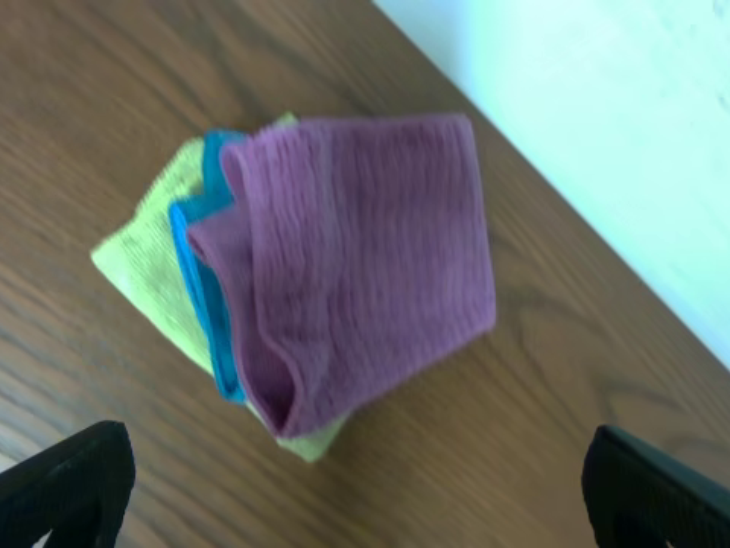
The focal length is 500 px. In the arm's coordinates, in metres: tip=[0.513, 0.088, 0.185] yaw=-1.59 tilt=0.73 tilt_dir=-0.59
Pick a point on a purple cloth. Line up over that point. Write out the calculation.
Purple cloth: pixel (344, 250)
Where the gripper would land: (213, 386)
Error right in the picture ≈ 0.049 m
Error up in the picture ≈ 0.062 m
Picture right, in the arm's axes = (cos(yaw), sin(yaw)) = (cos(-1.59), sin(-1.59)) = (-0.019, -1.000)
Picture up, in the arm's axes = (-sin(yaw), cos(yaw)) = (1.000, -0.019)
Move = error right × picture right + error up × picture up = 0.049 × (-0.019, -1.000) + 0.062 × (1.000, -0.019) = (0.061, -0.050) m
Goal = tip + move = (0.513, 0.088) + (0.061, -0.050) = (0.574, 0.038) m
Length of the move = √(0.061² + (-0.050)²) = 0.079 m
Lined up already (within 0.02 m)? 0.079 ≥ 0.02, so no
